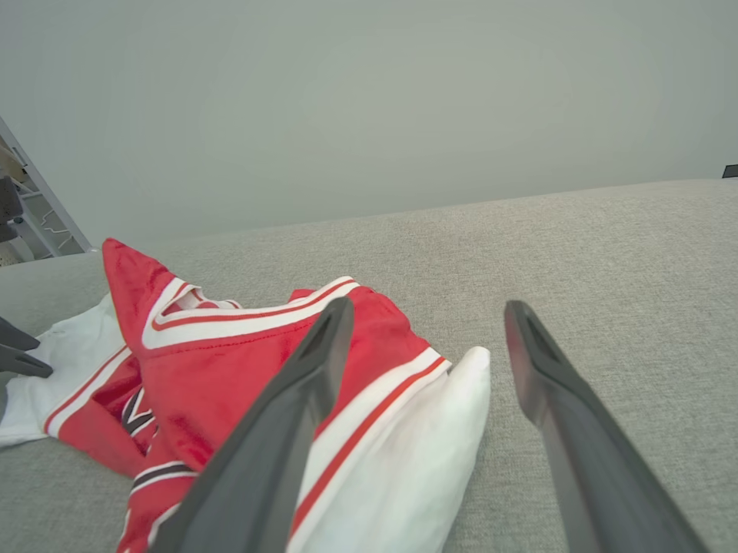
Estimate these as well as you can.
Give the 3D distance separating point (407,111) and point (334,329).
[A] 46.7 centimetres
[B] 24.7 centimetres
Answer: [A]
Tell me the distance between the camera and point (262,270).
[A] 324.0 centimetres
[B] 150.1 centimetres
[C] 69.5 centimetres
[D] 32.2 centimetres
Answer: [D]
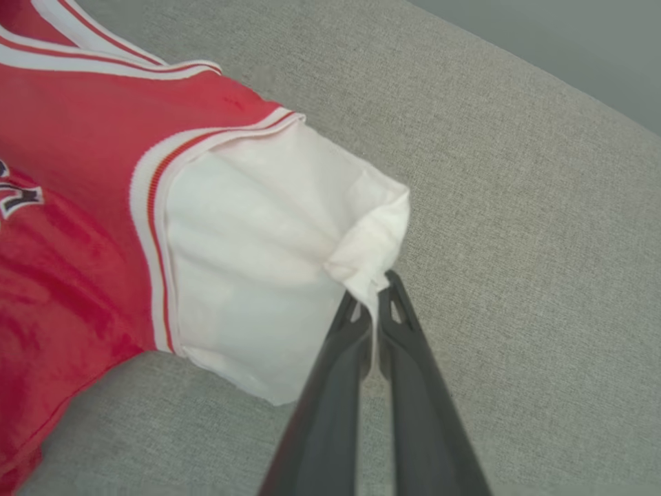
Give the 3D distance separating point (96,452) and point (390,54).
[A] 14.3 centimetres
[B] 39.8 centimetres
[C] 28.3 centimetres
[D] 20.1 centimetres
Answer: [C]
Tell me the distance between the camera and point (477,288).
[A] 4.3 centimetres
[B] 20.0 centimetres
[C] 9.3 centimetres
[D] 2.0 centimetres
Answer: [B]
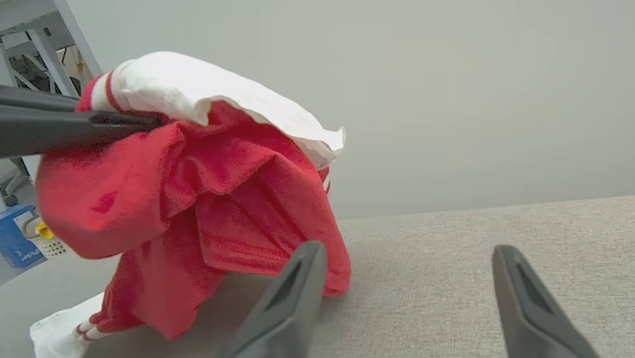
Give the 3D distance separating point (134,42) and point (353,130).
[A] 35.8 centimetres
[B] 23.8 centimetres
Answer: [A]
Tell me the distance between the camera and point (574,353).
[A] 3.5 centimetres
[B] 6.5 centimetres
Answer: [B]
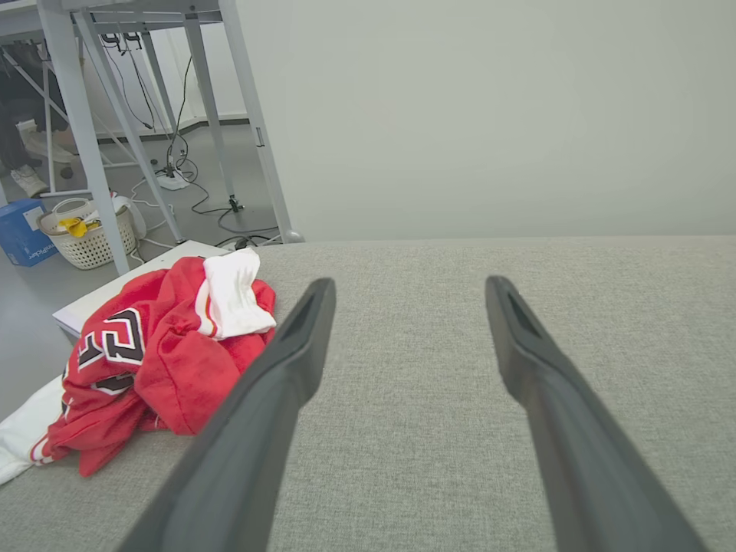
Give the 3D distance separating point (481,450) and point (265,296).
[A] 21.9 centimetres
[B] 72.5 centimetres
[C] 39.8 centimetres
Answer: [A]
Tell me the distance between the camera and point (265,296).
[A] 14.9 centimetres
[B] 22.6 centimetres
[C] 34.2 centimetres
[D] 9.8 centimetres
Answer: [C]
